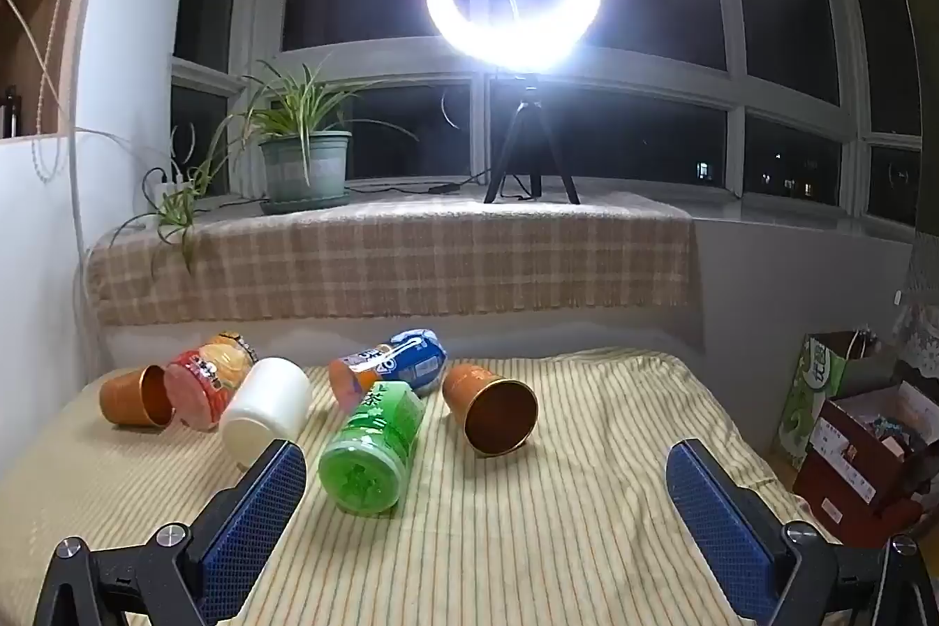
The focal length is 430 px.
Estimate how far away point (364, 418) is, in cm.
31.2
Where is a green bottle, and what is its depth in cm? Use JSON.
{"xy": [364, 464], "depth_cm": 27.4}
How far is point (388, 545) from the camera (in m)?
0.265
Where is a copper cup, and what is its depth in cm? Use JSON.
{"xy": [136, 401], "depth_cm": 33.4}
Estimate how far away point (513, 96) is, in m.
1.121
